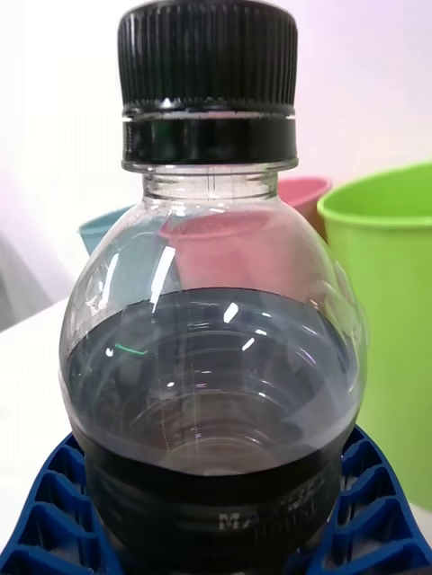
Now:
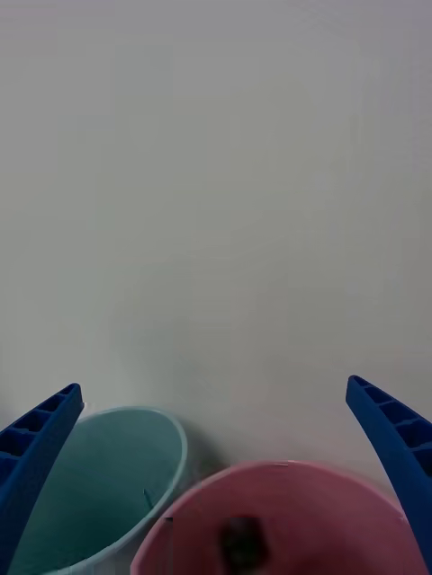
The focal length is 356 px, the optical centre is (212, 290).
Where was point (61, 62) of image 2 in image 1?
out of view
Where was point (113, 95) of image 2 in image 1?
out of view
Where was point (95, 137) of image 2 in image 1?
out of view
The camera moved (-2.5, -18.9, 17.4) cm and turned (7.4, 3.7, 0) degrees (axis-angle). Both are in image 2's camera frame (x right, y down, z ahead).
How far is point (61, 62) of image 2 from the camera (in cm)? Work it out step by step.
Same point in image 1: out of view, so can't triangulate
Estimated depth ≈ 28.0 cm
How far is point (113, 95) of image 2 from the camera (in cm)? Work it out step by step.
Same point in image 1: out of view, so can't triangulate
Estimated depth ≈ 26.4 cm
